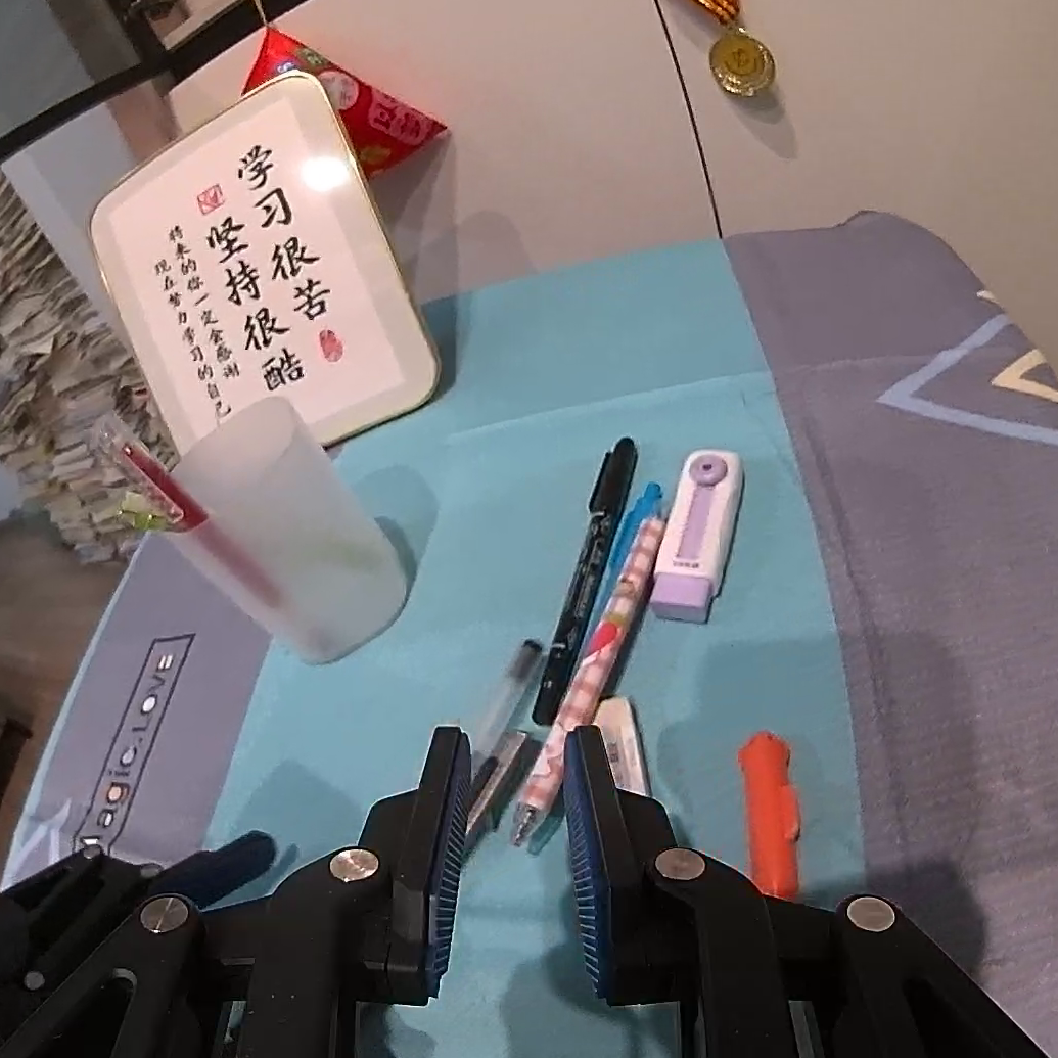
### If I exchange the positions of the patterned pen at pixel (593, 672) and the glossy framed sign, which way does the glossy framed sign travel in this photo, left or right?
right

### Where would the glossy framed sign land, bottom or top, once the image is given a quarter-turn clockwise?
top

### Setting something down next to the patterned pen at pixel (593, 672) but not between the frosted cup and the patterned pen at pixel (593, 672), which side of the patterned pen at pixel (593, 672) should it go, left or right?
right

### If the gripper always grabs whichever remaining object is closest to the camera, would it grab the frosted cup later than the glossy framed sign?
no

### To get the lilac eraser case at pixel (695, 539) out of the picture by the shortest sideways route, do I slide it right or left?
right

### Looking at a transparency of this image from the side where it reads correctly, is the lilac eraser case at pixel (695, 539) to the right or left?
right

